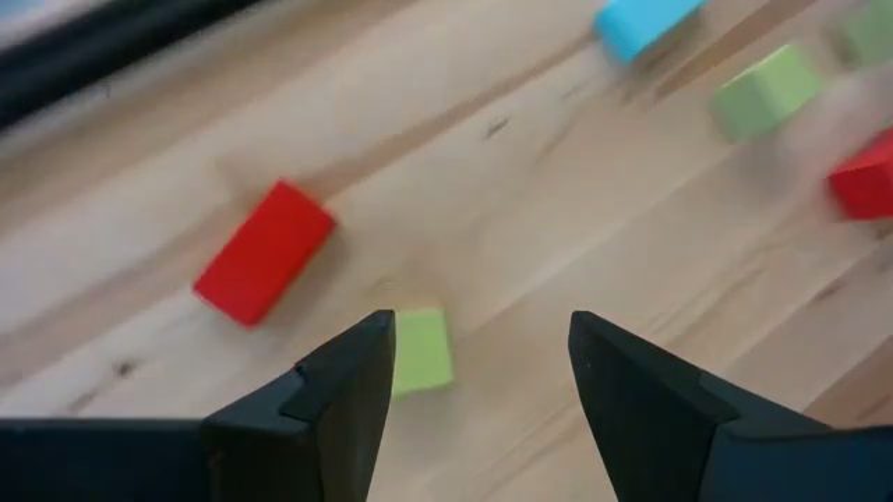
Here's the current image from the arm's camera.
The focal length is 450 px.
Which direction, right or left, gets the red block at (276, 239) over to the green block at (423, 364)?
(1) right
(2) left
(1)
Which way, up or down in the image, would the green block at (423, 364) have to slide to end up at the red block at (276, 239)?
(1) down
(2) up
(2)
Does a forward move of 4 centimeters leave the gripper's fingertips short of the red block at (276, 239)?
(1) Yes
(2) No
(1)
